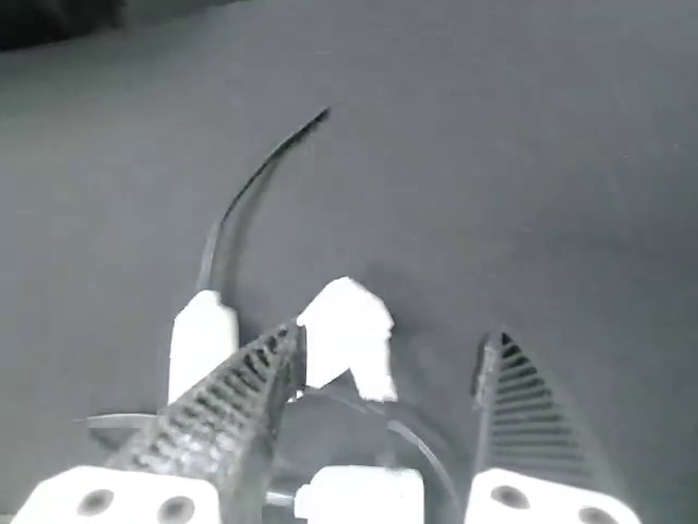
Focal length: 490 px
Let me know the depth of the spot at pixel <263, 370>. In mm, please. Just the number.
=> 107
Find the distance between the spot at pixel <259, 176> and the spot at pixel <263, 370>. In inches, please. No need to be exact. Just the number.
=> 7
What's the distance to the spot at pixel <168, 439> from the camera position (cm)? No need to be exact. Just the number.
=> 9
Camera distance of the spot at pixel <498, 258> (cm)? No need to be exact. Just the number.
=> 24
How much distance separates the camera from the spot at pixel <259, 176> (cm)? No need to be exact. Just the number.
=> 27
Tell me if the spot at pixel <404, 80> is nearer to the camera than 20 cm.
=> no
